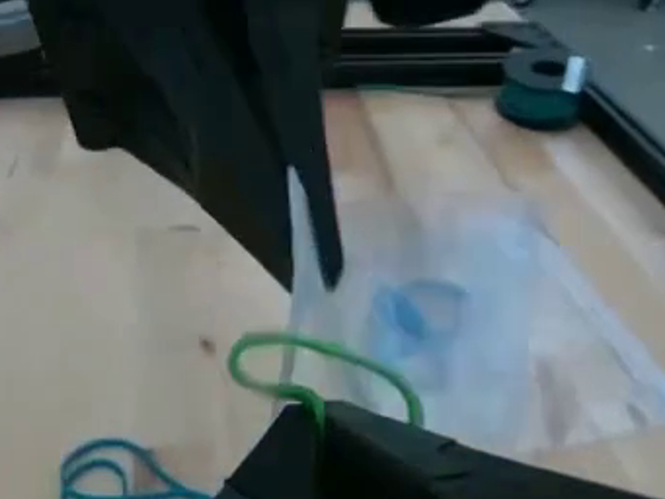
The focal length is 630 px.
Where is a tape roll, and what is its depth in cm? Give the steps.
Position in the image: (545, 73)
Edges: (505, 83), (580, 96)
Size in the image = √((580 − 505)² + (96 − 83)²) = 76 px
Actual size ≈ 5.4 cm
Depth = focal length × actual size / size in the image = 630 × 5.4 / 76 = 44.8 cm
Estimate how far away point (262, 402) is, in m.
0.299
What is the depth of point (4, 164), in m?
0.425
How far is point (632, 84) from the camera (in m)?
2.149
